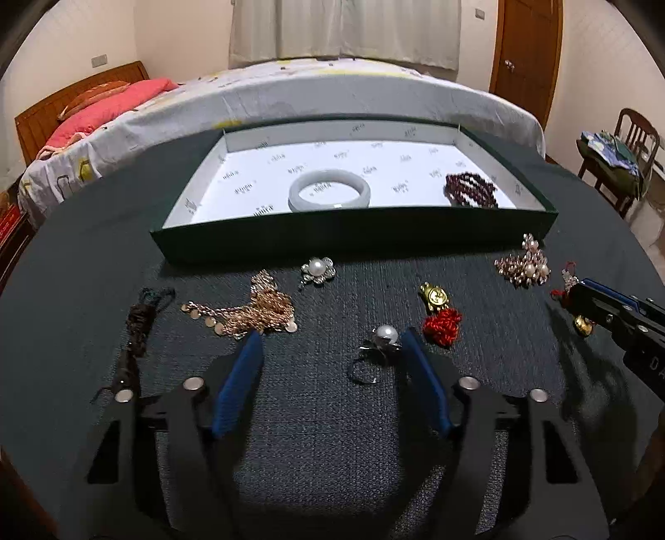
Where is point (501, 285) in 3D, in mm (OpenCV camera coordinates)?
(118, 12, 152)

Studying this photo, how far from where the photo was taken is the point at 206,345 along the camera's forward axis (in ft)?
0.415

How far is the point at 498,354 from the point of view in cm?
11.9

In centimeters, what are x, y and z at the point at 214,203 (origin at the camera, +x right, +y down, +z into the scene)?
(-10.9, -6.0, 21.5)

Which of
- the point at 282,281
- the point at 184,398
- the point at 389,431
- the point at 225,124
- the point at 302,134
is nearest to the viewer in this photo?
the point at 184,398

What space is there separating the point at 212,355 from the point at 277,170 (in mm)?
200

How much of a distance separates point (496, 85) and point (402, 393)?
2.459 metres

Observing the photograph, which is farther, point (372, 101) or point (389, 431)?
point (372, 101)

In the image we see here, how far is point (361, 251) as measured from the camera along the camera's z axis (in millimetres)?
172

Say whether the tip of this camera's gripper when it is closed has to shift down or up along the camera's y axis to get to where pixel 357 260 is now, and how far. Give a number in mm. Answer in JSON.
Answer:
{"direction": "up", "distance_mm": 40}

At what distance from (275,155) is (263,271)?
181 millimetres

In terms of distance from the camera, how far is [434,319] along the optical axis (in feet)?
0.427

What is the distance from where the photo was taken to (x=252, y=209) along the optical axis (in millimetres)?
206

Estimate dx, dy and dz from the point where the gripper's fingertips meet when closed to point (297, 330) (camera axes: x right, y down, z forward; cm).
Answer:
(-1.8, -0.1, 0.4)

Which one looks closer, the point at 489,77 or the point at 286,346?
the point at 286,346

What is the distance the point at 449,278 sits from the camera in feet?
0.514

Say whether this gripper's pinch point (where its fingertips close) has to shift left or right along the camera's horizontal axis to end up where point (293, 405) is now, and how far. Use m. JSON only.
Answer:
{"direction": "left", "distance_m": 0.018}

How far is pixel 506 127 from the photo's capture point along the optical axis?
0.475 m

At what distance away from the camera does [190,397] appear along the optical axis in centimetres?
6.4

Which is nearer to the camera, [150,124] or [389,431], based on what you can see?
[389,431]

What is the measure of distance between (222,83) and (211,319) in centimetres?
84.7

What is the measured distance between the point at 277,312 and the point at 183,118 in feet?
1.983

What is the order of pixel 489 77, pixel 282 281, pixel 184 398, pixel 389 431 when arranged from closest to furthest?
pixel 184 398, pixel 389 431, pixel 282 281, pixel 489 77

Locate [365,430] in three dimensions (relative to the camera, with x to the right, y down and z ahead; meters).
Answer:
(0.015, 0.073, 0.099)

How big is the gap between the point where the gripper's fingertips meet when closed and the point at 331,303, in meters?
0.021

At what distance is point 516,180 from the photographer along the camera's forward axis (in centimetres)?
20.9

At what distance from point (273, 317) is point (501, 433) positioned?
5.44 inches
